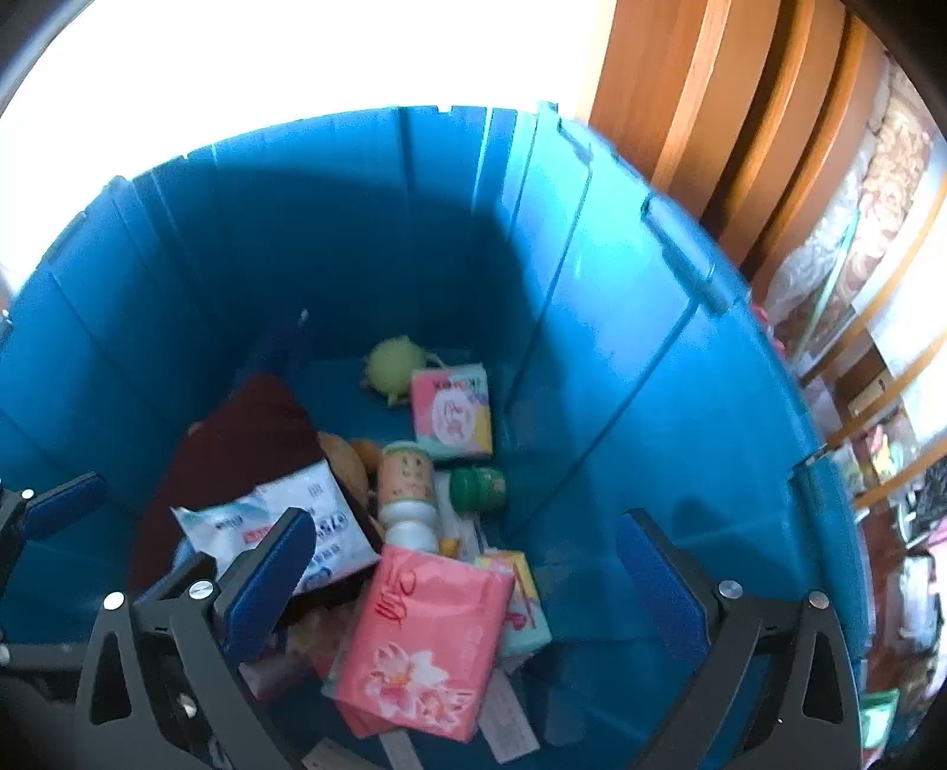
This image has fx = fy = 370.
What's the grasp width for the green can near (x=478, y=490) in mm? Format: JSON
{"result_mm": 47}
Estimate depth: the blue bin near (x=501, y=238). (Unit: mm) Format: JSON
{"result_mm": 291}
